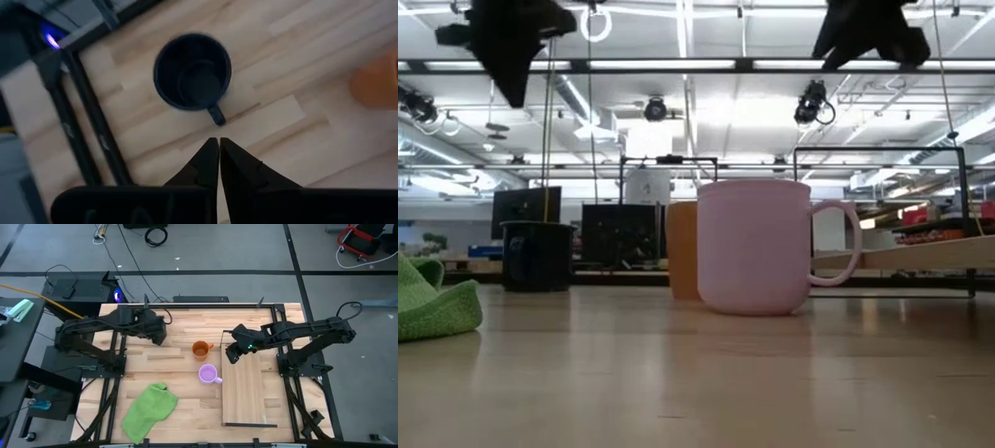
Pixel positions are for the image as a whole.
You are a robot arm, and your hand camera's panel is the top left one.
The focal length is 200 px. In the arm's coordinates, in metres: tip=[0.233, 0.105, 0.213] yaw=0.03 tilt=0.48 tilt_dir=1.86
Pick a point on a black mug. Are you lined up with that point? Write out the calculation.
Black mug: pixel (193, 71)
Spot straight below the gripper: (225, 140)
Offset right in the picture: about -0.051 m
Offset up in the picture: about 0.119 m
Picture right, in the arm's axes = (cos(yaw), sin(yaw)) = (cos(0.03), sin(0.03)) = (1.000, 0.030)
Picture up, in the arm's axes = (-sin(yaw), cos(yaw)) = (-0.030, 1.000)
Move = offset right * picture right + offset up * picture up = -0.051 * (1.000, 0.030) + 0.119 * (-0.030, 1.000) = (-0.055, 0.117) m
New position = tip + move = (0.233, 0.105) + (-0.055, 0.117) = (0.178, 0.222) m
Distance to move = sqrt((-0.055)^2 + 0.117^2) = 0.129 m
Lined up (within 0.02 m)? 0.129 >= 0.02, so no
